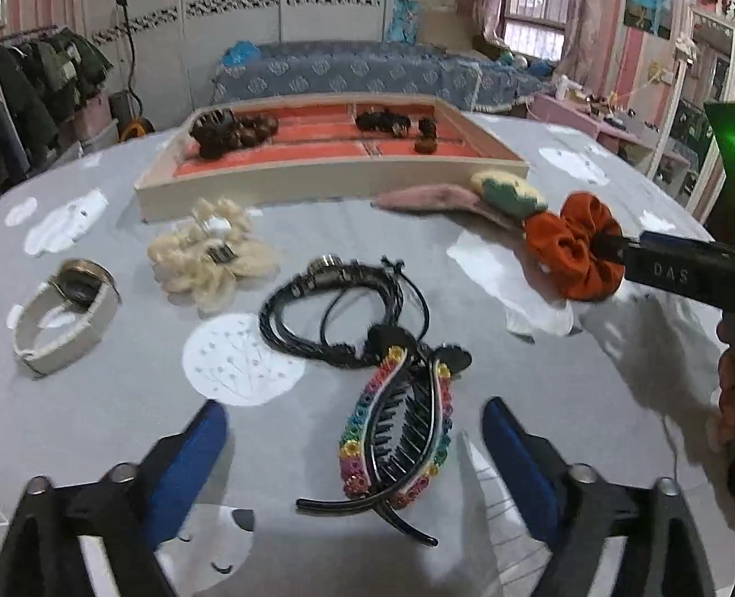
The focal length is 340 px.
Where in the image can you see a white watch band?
[67, 314]

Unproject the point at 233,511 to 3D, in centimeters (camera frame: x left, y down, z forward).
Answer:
(5.0, 8.0, 10.5)

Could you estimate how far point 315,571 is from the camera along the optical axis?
0.092 m

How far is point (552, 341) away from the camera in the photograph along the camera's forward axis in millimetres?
173

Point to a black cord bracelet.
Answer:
(347, 311)

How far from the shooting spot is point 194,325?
6.59 inches

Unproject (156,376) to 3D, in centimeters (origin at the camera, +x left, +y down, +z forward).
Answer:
(10.3, 3.8, 14.4)

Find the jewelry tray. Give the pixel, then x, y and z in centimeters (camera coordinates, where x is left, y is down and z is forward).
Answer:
[329,182], at (2.8, -8.7, 24.9)

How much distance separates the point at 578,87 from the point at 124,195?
232.4 cm

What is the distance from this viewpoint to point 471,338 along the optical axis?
0.565 ft

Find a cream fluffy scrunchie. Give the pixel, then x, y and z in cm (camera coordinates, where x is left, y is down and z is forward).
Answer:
(211, 256), at (8.8, -2.5, 18.0)

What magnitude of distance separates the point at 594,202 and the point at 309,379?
0.719ft

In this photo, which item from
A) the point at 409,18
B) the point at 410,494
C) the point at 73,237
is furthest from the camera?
the point at 409,18

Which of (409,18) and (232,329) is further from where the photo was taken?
(409,18)

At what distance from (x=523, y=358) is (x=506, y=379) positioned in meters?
0.019

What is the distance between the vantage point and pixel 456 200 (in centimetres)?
23.5

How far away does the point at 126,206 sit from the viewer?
0.834 feet

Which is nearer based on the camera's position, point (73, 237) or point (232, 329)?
point (232, 329)

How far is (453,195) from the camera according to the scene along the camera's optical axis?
0.236 metres

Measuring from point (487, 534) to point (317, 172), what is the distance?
24.3 cm

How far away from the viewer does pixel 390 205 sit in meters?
0.250
